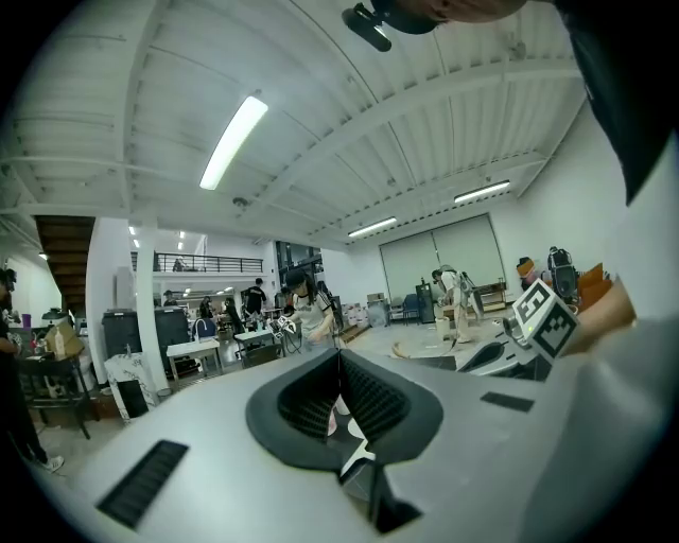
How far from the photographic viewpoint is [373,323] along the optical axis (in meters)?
4.665

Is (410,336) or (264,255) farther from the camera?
(264,255)

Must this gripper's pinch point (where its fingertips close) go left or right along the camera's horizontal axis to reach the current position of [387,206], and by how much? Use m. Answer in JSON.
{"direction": "right", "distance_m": 1.010}

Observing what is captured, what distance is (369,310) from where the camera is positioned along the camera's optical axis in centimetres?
473.5

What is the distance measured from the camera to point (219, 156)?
3.495 ft

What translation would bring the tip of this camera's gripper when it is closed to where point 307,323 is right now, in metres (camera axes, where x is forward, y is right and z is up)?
(1.322, -0.295, -0.439)

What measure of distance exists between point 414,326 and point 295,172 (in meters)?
4.259

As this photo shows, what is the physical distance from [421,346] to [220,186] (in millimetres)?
4155

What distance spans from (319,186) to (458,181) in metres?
2.476

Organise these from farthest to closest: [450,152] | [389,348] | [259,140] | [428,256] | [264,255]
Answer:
[264,255] > [428,256] > [389,348] > [450,152] > [259,140]

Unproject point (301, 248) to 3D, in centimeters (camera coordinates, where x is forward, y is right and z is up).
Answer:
(486.0, -112.0, 69.1)

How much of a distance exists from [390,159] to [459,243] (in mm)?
3406

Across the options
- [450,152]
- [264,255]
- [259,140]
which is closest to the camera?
[259,140]

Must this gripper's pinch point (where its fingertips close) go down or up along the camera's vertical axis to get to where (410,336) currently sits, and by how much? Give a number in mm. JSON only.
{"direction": "down", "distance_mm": 1386}

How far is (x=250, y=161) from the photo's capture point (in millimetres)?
1577

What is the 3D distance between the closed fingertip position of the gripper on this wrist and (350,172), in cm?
252.4

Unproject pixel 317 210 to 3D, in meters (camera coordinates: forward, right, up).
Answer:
(3.095, -0.409, 1.219)

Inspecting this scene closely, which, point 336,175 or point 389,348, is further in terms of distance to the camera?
point 389,348

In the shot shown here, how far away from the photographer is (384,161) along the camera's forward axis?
6.422ft

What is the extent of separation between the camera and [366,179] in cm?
234.4

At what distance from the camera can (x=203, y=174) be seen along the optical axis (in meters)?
1.196

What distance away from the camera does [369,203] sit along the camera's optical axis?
3.099m

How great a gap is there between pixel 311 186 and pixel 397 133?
1.421m

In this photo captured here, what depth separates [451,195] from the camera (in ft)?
9.966

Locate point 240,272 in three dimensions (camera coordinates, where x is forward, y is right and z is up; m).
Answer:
(4.625, -3.092, -0.033)

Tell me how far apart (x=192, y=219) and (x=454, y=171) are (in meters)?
4.535

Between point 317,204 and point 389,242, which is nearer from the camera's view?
point 317,204
